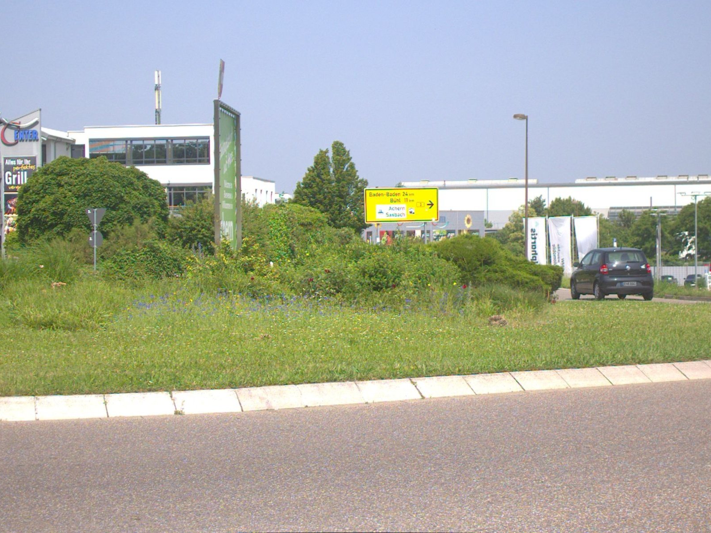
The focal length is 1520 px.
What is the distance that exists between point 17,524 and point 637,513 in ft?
10.3

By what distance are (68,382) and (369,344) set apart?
402 centimetres

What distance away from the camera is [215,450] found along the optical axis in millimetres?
9717

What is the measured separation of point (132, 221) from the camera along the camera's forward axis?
2320 inches

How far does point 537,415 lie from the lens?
1146 cm

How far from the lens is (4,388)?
454 inches

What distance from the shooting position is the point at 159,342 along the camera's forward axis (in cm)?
1498

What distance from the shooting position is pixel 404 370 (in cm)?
1301

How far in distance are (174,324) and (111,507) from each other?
855 centimetres

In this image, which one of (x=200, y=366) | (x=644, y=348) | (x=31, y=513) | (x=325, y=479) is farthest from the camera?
(x=644, y=348)

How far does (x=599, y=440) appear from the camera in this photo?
1017 cm

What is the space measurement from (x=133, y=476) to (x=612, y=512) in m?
2.79

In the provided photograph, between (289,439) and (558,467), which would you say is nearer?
(558,467)

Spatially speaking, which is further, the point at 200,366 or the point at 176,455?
the point at 200,366

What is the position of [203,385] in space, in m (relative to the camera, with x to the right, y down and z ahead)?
(-1.18, 0.92, 11.82)

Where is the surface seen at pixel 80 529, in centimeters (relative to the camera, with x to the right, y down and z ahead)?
(-133, 126, 736)

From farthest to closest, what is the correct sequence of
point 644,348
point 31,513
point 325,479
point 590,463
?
point 644,348, point 590,463, point 325,479, point 31,513

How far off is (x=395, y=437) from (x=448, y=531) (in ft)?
9.25

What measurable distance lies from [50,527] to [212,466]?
186 centimetres

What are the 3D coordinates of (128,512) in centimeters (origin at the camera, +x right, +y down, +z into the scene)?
(-116, 125, 778)

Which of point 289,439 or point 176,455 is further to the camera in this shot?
point 289,439

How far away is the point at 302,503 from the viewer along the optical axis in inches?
314

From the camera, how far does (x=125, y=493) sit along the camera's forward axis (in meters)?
8.28
